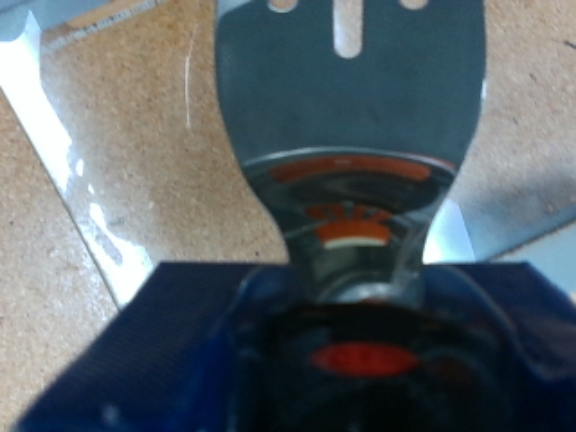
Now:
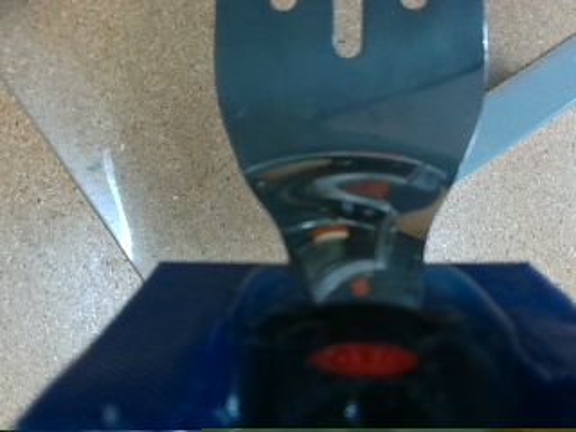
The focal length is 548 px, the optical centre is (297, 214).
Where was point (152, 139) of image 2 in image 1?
[175, 191]
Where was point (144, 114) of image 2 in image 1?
[170, 163]
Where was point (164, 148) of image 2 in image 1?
[187, 202]
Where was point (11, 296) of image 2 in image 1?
[3, 340]
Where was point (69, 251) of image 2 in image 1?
[70, 300]
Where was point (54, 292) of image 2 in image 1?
[49, 342]
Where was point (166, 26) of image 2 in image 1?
[206, 71]
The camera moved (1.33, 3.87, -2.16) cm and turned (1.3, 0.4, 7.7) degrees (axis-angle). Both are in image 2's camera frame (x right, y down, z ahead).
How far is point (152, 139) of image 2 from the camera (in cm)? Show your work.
Same point in image 1: (175, 191)
Lens distortion: small
Without the rotation = (175, 191) rotated by (-1.3, -0.4, -7.7) degrees = (170, 220)
Disparity in y = 220 − 139 = 81 px
Pixels from centre = 220 − 214 = 6 px
Depth = (focal length × move down − pixels from centre × move ahead) / disparity = (548 × 3.87 − 6 × (-2.16)) / 81 = (2120.76 − (-12.96)) / 81 = 2133.72 / 81 = 26.3 cm
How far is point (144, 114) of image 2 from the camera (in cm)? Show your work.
Same point in image 1: (170, 163)
Lens distortion: small
Without the rotation = (170, 163) rotated by (-1.3, -0.4, -7.7) degrees = (161, 193)
Disparity in y = 193 − 114 = 79 px
Pixels from centre = 193 − 214 = -21 px
Depth = (focal length × move down − pixels from centre × move ahead) / disparity = (548 × 3.87 − (-21) × (-2.16)) / 79 = (2120.76 − 45.36) / 79 = 2075.4 / 79 = 26.3 cm
